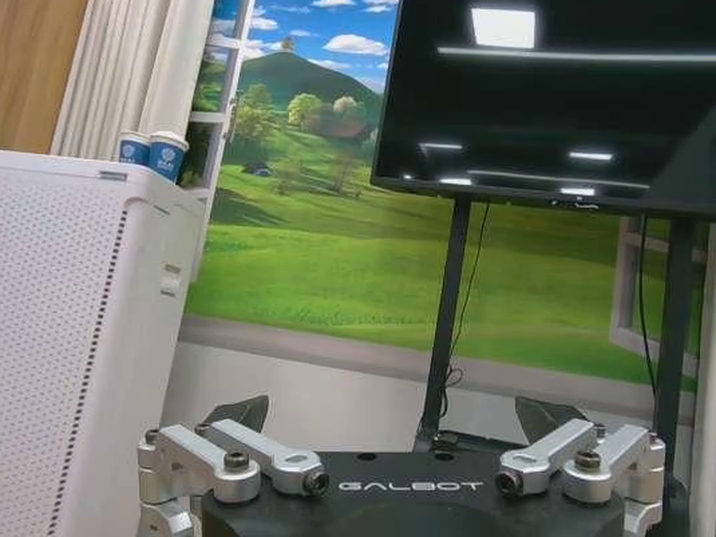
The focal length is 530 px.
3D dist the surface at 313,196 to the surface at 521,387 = 0.8 meters
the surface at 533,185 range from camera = 1.2 meters
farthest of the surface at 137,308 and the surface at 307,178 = The surface at 307,178
